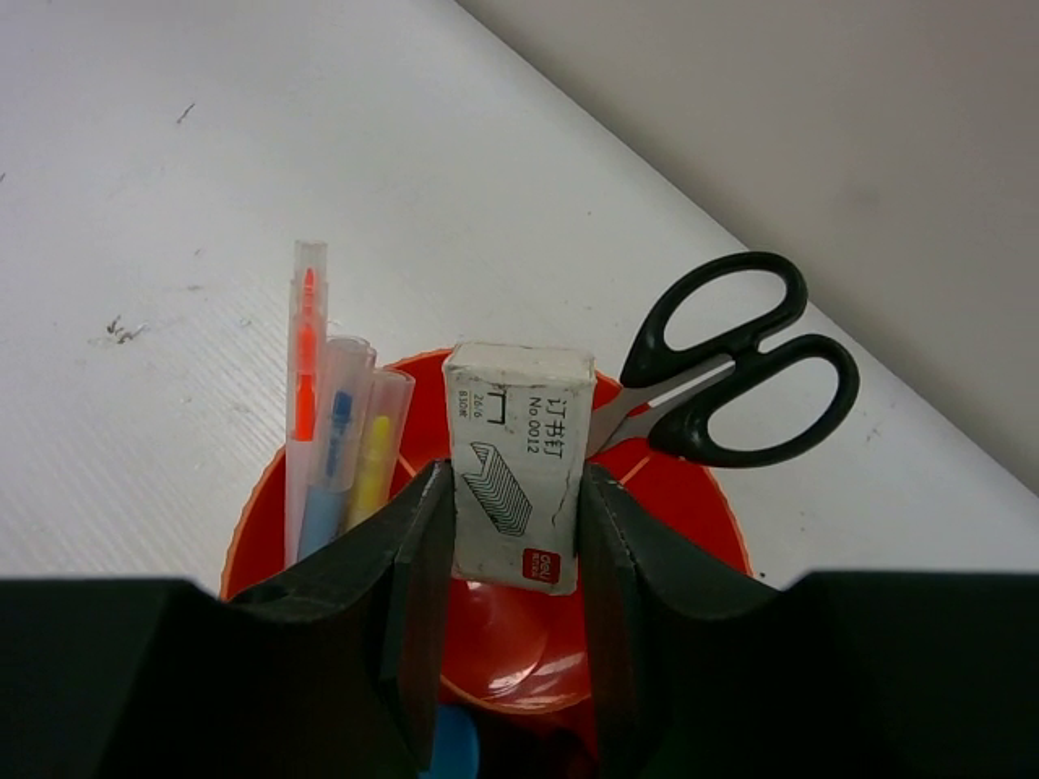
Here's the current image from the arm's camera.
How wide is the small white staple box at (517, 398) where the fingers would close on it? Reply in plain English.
It measures about 2.7cm.
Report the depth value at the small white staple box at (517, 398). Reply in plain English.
Close to 12.3cm.
